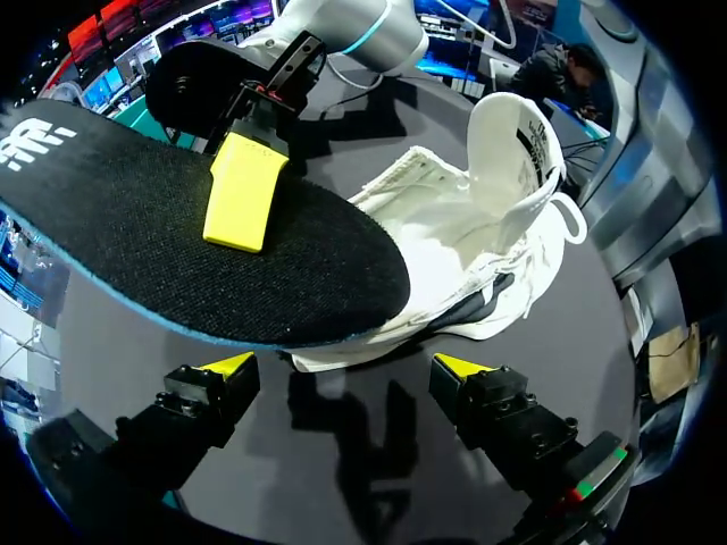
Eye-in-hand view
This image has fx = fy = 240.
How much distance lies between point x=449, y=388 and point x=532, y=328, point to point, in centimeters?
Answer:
about 16.6cm
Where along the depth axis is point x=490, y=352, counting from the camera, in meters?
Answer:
about 0.180m
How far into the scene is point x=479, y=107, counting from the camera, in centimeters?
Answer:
about 8.2cm
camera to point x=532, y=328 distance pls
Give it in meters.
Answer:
about 0.186m
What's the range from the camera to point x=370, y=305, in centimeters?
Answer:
about 9.5cm
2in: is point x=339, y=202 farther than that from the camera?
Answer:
yes
